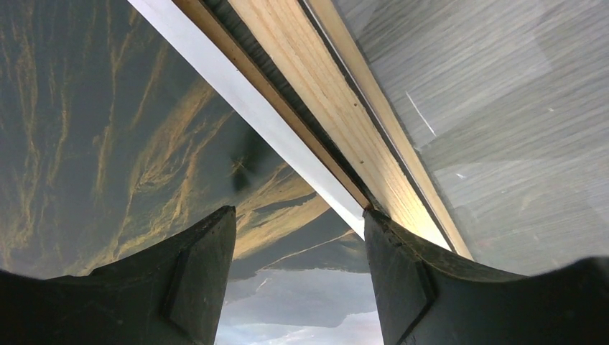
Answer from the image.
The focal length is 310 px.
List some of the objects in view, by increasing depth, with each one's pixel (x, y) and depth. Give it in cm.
- light wooden strip: [340, 29]; 9.5 cm
- light wooden strip: [282, 28]; 9.6 cm
- white strip: [164, 16]; 9.6 cm
- clear plastic panel: [505, 103]; 10.6 cm

